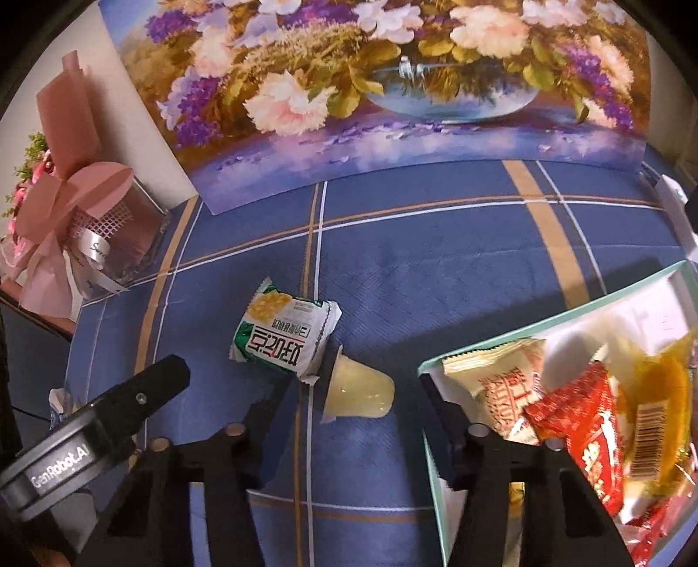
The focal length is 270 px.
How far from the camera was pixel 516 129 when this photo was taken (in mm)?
187

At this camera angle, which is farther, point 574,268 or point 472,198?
point 472,198

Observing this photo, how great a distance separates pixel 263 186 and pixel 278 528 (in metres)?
0.329

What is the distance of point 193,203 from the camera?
346 millimetres

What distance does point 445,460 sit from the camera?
7.1 centimetres

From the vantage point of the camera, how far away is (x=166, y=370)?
0.102 meters

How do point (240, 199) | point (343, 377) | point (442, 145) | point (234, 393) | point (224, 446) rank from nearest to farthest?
point (224, 446) < point (343, 377) < point (234, 393) < point (442, 145) < point (240, 199)

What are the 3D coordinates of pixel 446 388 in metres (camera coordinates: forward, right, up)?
(0.143, 0.053, -0.047)

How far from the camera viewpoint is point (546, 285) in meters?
0.161

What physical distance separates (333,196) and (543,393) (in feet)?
0.794

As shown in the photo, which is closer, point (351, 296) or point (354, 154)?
point (351, 296)

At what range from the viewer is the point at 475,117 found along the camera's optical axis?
188mm

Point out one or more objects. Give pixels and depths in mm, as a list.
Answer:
- jelly cup (358, 391): 142 mm

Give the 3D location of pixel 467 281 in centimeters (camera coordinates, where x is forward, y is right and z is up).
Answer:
(18.0, 8.2, 1.8)

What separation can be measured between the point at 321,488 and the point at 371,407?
0.071 metres

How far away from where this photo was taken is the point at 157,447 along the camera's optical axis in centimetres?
5.9

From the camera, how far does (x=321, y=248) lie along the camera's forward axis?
0.228m

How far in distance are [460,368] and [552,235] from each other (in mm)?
151
